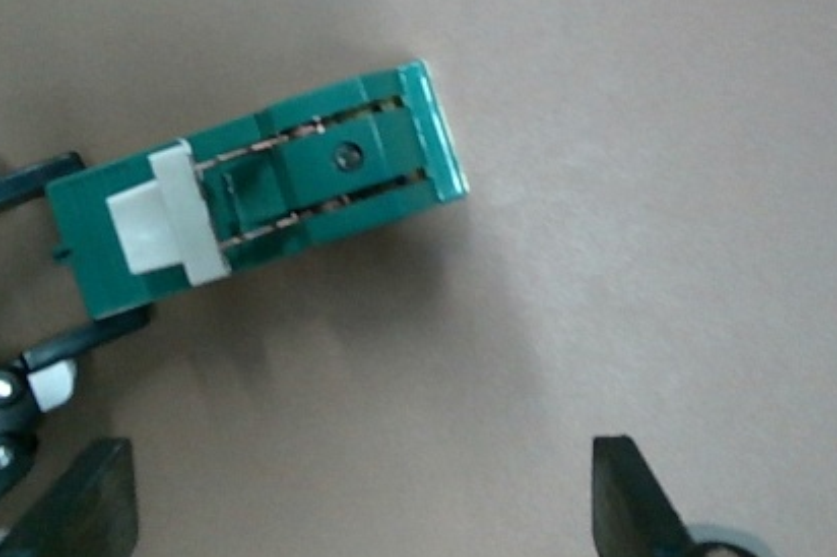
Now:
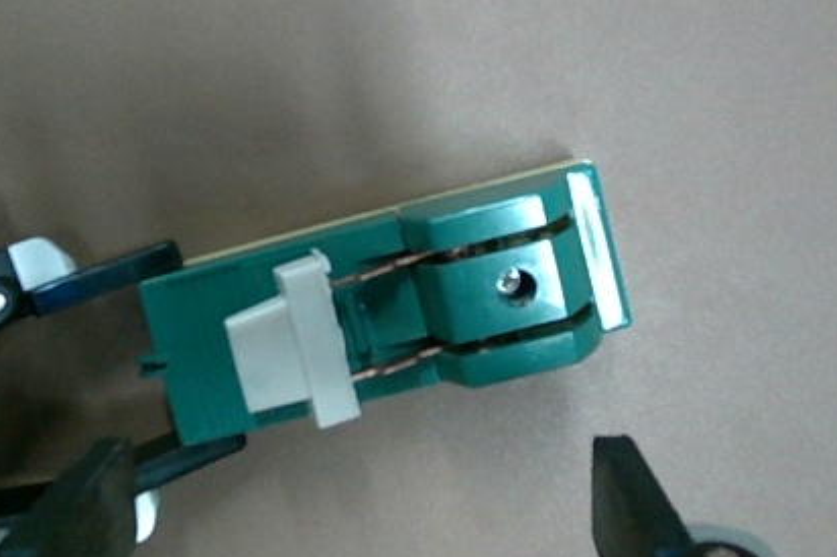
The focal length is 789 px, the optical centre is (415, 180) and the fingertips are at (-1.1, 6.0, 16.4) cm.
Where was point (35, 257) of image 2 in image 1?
out of view
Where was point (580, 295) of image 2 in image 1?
[405, 163]
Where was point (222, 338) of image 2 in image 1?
[109, 218]
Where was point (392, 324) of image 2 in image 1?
[257, 203]
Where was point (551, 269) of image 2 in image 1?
[375, 139]
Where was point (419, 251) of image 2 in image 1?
[270, 135]
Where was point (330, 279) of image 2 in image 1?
[192, 161]
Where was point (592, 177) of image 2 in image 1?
[423, 72]
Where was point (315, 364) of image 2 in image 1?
[185, 232]
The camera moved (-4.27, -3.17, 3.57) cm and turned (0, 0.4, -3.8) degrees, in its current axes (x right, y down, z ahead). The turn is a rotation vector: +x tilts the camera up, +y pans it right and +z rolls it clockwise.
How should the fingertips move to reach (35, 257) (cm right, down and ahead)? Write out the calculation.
Same point in image 1: out of view, so can't triangulate
Estimated depth ~ 19.3 cm
Right of the camera = (x - centre x) * depth / focal length = (35 - 415) * 19.3 / 789 = -9.3 cm
Down from the camera = (y - centre y) * depth / focal length = (257 - 180) * 19.3 / 789 = 1.9 cm
From the fingertips = (right, down, depth) - fingertips = (-9.3, 1.9, 19.3) - (-1.1, 6.0, 16.4) = (-8.2, -4.1, 2.9) cm
Between the fingers? no
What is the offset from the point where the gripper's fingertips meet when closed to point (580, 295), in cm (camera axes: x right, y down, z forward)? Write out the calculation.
Same point in image 1: (405, 163)
Lens distortion: small
Without the rotation = (405, 163) rotated by (0, -0.4, 3.8) degrees = (401, 162)
Parallax in x = 401 - 580 = -179 px
Pixels from centre = 401 - 415 = -14 px
Depth = (focal length * move right - pixels from centre * move ahead) / parallax = (789 * (-4.27) - (-14) * 3.57) / (-179) = (-3369.03 - (-49.98)) / (-179) = -3319.05 / (-179) = 18.5 cm
Right of the camera = (x - centre x) * depth / focal length = (580 - 415) * 18.5 / 789 = 3.9 cm
Down from the camera = (y - centre y) * depth / focal length = (295 - 180) * 18.5 / 789 = 2.7 cm
From the fingertips = (right, down, depth) - fingertips = (3.9, 2.7, 18.5) - (-1.1, 6.0, 16.4) = (5.0, -3.3, 2.1) cm
Between the fingers? no
